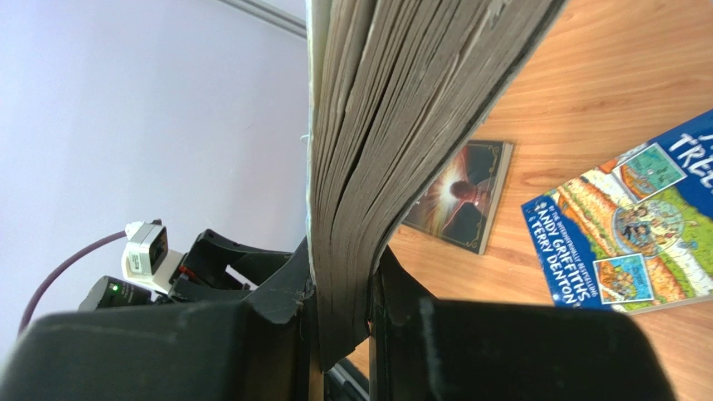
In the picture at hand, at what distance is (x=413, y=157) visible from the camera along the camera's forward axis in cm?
7.8

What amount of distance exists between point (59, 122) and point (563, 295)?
895 mm

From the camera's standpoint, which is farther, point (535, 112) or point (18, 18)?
point (18, 18)

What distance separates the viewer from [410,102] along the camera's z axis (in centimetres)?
7.1

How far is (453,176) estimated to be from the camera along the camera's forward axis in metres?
0.510

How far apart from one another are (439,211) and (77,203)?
722 millimetres

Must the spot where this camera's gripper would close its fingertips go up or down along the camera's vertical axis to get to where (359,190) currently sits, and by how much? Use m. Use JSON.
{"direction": "up", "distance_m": 0.019}

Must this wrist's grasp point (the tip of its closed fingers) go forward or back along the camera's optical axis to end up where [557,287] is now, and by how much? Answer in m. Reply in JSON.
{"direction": "forward", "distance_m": 0.199}

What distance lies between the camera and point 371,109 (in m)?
0.071

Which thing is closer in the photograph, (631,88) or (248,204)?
(631,88)

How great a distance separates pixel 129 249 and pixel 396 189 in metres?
0.377

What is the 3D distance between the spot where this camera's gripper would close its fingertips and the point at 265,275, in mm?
331

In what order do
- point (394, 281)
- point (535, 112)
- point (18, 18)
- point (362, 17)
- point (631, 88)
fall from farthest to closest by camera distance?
point (18, 18), point (535, 112), point (631, 88), point (394, 281), point (362, 17)

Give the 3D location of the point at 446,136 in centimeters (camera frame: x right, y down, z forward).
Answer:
(2.0, -1.3, 7.6)

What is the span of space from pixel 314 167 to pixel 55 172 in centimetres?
86.1

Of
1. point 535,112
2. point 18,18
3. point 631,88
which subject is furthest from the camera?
point 18,18

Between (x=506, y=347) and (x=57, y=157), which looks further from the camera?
(x=57, y=157)

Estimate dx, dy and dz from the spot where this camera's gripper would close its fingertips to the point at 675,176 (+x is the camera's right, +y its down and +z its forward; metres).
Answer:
(0.262, -0.035, 0.138)

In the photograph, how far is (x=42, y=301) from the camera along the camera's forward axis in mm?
721

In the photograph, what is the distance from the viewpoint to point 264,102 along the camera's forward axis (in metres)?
0.881

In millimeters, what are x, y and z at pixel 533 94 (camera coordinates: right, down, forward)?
(223, -129, 439)

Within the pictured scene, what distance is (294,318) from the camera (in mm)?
63

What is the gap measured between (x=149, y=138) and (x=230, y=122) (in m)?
0.177

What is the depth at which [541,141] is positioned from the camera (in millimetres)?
417

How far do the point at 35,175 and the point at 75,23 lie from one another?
1.012 ft

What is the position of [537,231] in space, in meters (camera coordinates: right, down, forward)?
(0.196, 0.035, 0.378)

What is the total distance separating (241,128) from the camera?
86.4 centimetres
